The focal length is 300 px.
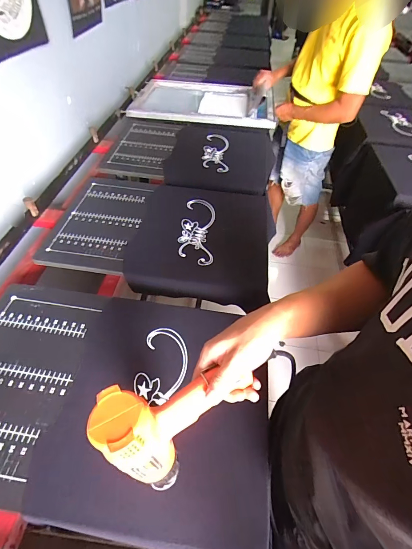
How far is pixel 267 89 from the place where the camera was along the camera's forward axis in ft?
4.782

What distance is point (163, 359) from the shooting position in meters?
0.596

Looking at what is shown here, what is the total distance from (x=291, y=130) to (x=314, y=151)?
156 millimetres

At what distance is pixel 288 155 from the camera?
1655 mm

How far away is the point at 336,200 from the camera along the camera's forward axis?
60.29 inches

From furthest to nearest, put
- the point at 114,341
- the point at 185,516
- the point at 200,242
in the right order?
the point at 200,242 > the point at 114,341 > the point at 185,516

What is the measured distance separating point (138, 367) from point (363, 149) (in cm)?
138.9

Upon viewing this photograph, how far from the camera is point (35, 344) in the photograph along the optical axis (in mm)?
600

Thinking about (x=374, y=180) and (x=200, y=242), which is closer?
(x=200, y=242)

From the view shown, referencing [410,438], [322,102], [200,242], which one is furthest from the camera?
[322,102]

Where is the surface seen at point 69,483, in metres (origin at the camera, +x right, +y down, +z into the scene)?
(-0.211, 0.322, 0.452)

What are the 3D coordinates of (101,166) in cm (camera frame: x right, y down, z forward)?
(-39.0, -40.2, 111.4)

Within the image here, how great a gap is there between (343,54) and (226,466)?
4.710ft

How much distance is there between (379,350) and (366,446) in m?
0.092

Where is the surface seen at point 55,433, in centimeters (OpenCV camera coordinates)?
(-25.4, 26.7, 49.6)

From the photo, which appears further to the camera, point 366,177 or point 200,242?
point 366,177

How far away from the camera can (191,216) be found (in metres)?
0.913

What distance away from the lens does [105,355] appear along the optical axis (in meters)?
0.595

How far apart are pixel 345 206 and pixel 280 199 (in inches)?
23.57

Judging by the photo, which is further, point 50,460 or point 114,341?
point 114,341

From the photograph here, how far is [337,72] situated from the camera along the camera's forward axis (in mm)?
1244

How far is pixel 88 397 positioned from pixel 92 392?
0.41 inches

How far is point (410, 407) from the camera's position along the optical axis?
0.847 ft
